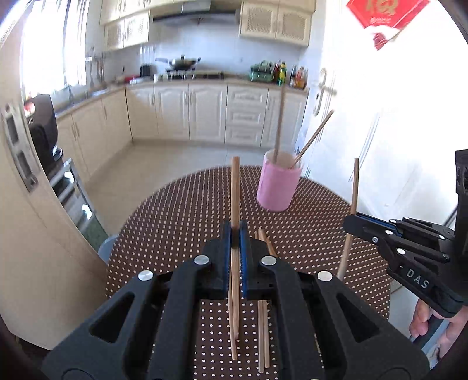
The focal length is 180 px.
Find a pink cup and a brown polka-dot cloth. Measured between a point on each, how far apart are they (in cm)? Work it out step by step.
Pink cup: at (278, 180), depth ~ 32.9 cm
Brown polka-dot cloth: at (168, 230), depth ~ 31.2 cm
Difference across the image ~ 22.4 cm
Depth difference = 32.9 - 31.2 = 1.7 cm
Distance = sqrt(difference across the image**2 + depth difference**2) = sqrt(22.4**2 + 1.7**2) = 22.5 cm
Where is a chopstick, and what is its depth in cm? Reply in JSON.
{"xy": [343, 263], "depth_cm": 13.8}
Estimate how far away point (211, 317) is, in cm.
19.4
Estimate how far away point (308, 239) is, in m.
0.32
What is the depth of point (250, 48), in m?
1.65
